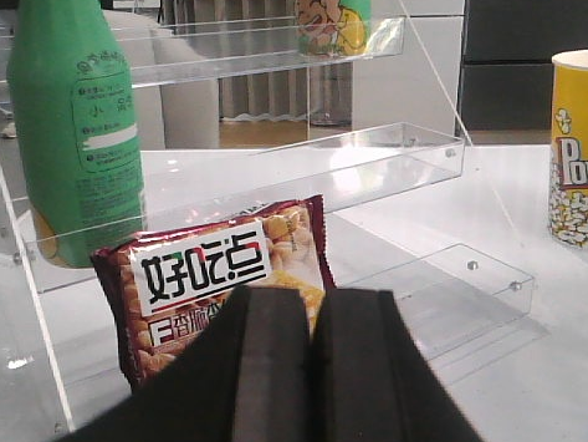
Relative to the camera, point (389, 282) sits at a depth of 54.7 centimeters.
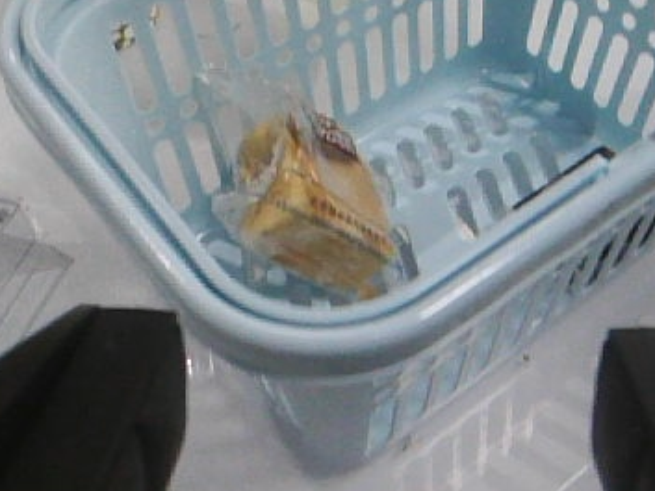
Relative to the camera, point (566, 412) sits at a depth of 44.9 centimeters.
